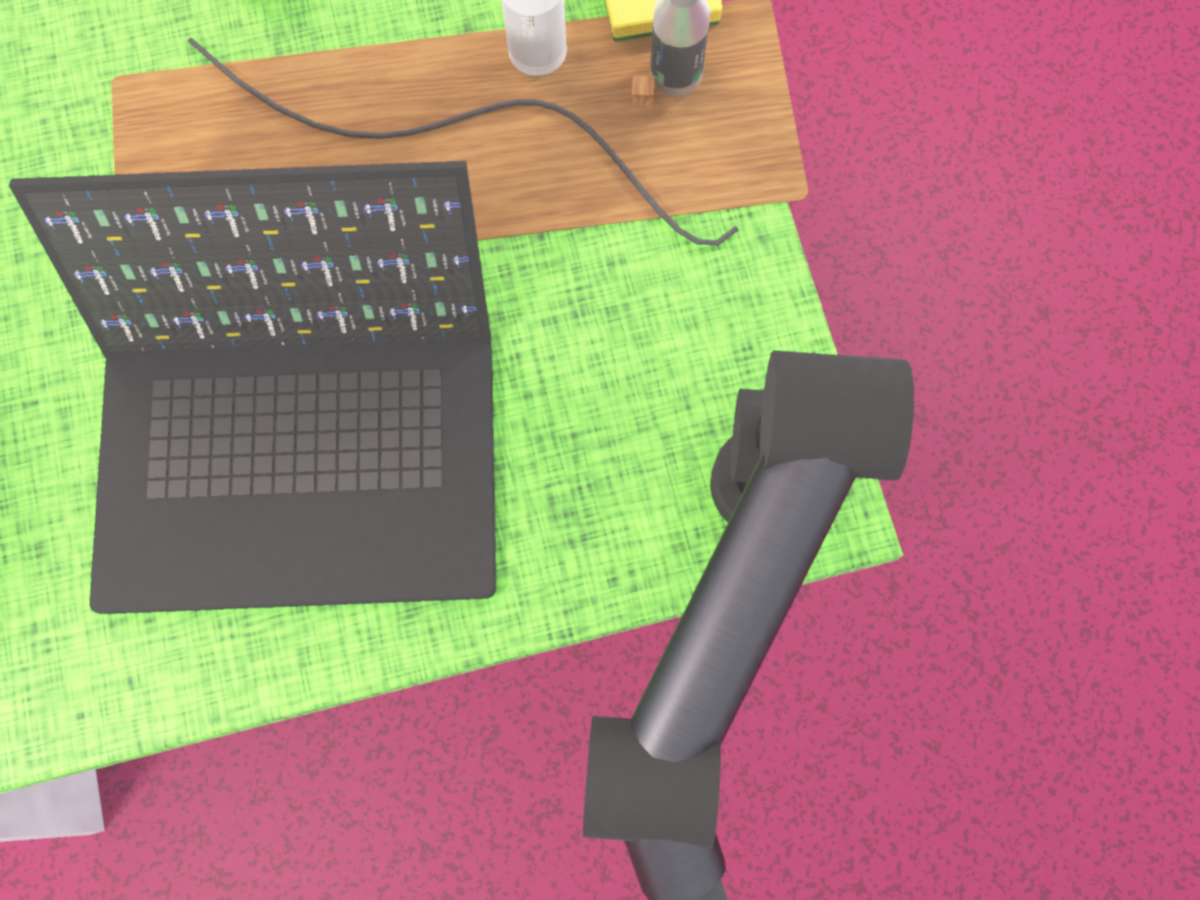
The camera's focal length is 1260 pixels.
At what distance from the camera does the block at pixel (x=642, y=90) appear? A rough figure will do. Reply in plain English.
About 48 inches from the camera.
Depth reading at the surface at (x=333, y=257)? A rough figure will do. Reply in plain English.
The surface at (x=333, y=257) sits about 42 inches away.
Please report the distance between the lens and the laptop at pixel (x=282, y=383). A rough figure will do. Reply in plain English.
45 inches, roughly.
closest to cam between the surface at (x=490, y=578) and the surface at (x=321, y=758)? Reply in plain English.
Looks like the surface at (x=490, y=578).
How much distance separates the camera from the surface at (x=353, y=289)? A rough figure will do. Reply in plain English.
The camera is 43 inches from the surface at (x=353, y=289).
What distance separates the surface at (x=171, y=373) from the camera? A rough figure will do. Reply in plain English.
The depth is 46 inches.
